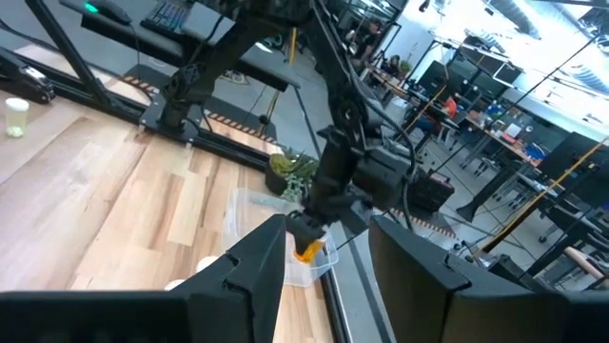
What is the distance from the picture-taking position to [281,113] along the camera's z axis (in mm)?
3906

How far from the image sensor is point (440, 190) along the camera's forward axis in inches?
141.02

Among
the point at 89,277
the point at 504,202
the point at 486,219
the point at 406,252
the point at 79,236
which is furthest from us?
the point at 504,202

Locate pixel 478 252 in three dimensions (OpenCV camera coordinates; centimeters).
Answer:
(184.1, 82.8, 319.9)

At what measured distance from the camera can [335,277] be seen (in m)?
0.602

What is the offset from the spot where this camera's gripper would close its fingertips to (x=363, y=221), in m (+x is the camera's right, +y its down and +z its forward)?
(0.084, 0.056, 0.370)

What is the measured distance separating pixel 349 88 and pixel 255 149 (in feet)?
1.515

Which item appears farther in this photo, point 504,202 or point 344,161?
point 504,202

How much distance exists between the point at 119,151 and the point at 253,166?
0.306 m

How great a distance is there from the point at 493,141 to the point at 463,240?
106.80 inches

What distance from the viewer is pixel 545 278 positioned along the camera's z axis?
2.677 metres

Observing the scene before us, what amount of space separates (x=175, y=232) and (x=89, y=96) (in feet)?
1.256

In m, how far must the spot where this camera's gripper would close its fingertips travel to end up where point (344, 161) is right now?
0.350

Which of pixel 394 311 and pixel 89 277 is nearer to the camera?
pixel 394 311

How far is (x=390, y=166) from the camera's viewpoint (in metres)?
0.424

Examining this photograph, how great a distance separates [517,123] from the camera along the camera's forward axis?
5128 millimetres

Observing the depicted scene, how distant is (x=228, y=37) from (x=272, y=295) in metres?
0.571

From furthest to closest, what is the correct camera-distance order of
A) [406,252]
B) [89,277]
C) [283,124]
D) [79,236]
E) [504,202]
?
1. [504,202]
2. [283,124]
3. [79,236]
4. [89,277]
5. [406,252]

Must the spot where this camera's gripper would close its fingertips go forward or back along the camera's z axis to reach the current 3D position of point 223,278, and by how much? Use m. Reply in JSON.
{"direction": "back", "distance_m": 0.047}

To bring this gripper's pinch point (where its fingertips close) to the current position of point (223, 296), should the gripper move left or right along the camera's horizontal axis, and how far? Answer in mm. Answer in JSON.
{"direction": "left", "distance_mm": 23}

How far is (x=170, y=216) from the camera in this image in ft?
1.759

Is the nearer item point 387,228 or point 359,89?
point 387,228

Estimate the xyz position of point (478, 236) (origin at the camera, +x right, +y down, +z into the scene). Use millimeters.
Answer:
(2287, 818, 3975)

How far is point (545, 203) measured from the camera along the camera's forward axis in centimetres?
258.2

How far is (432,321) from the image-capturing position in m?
0.066

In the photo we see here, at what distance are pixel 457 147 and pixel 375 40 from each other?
7.567ft

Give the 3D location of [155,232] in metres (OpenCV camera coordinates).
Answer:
(-0.236, 0.094, 0.495)
